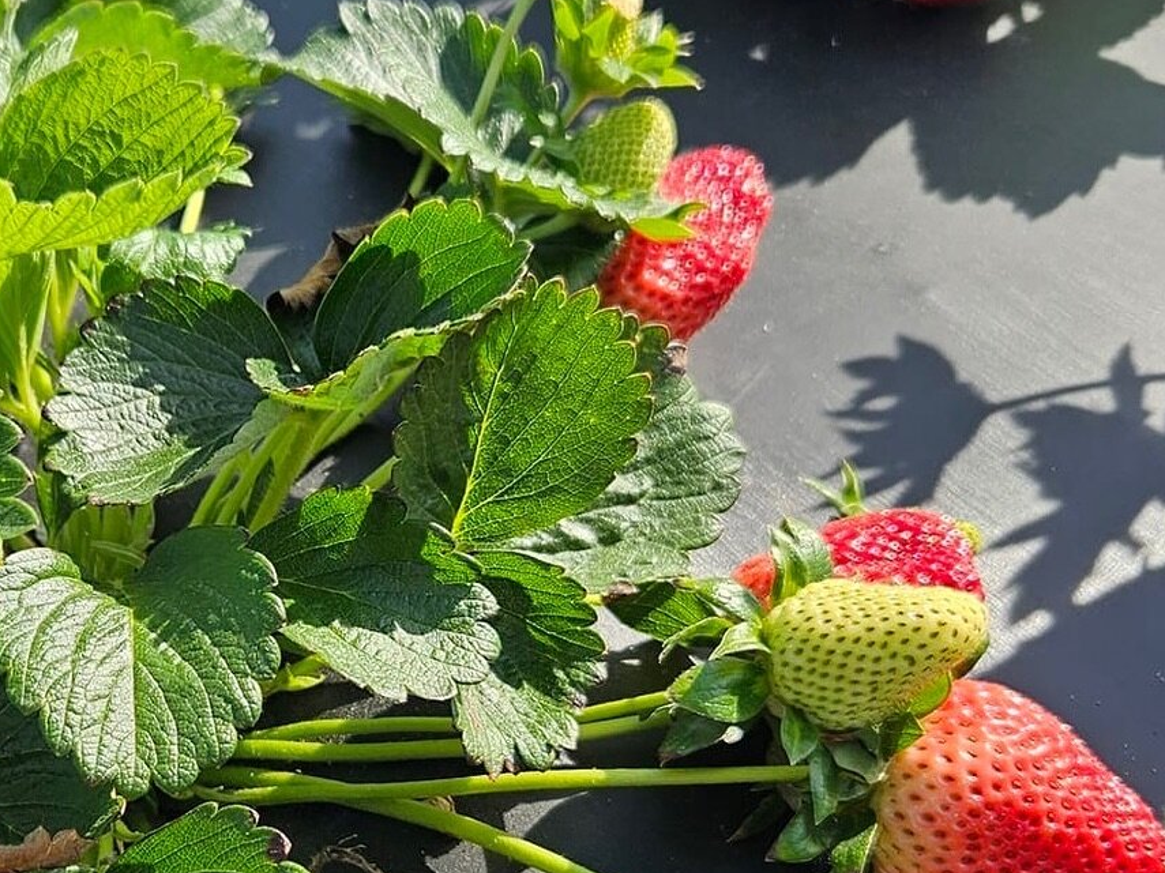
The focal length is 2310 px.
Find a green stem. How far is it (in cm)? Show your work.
Pixel: (506, 786)
Edge pixels: (222, 786), (801, 775)
Size in pixels = √((801 - 222)² + (786 - 775)²) = 579 px
Actual size ≈ 8.4 cm
Distance = focal length × actual size / size in pixels = 2310 × 8.4 / 579 = 33.5 cm
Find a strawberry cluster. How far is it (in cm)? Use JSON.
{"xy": [962, 751], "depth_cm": 32.3}
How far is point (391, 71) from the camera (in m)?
0.362
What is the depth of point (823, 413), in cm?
39.8
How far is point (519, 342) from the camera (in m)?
0.308
